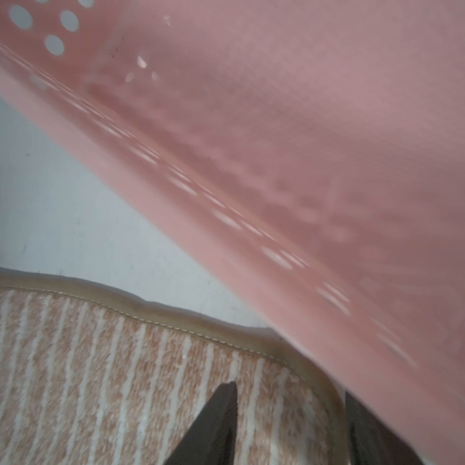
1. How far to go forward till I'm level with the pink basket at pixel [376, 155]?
The pink basket at pixel [376, 155] is 65 millimetres ahead.
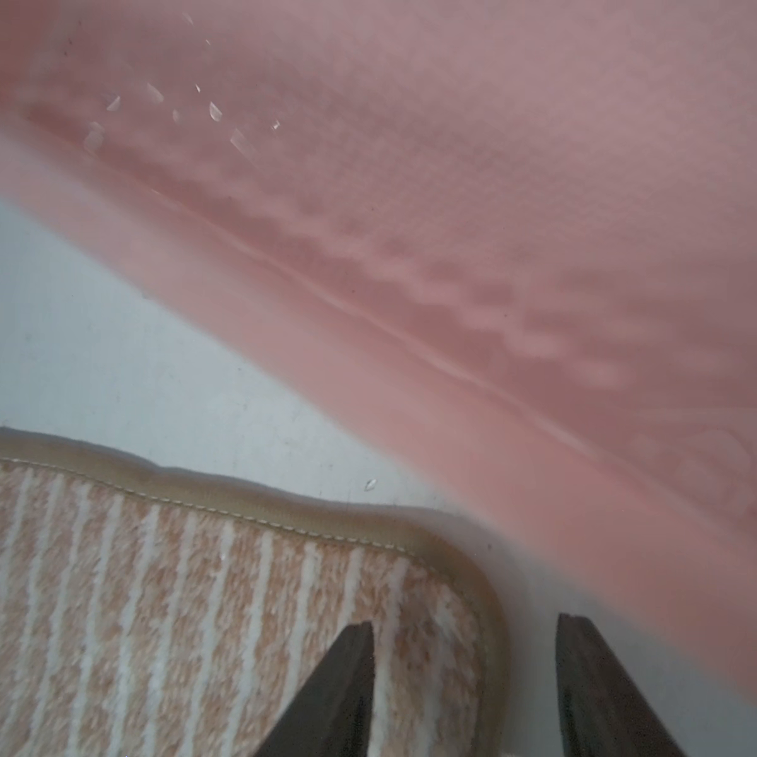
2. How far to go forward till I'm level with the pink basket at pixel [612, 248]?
The pink basket at pixel [612, 248] is 51 millimetres ahead.
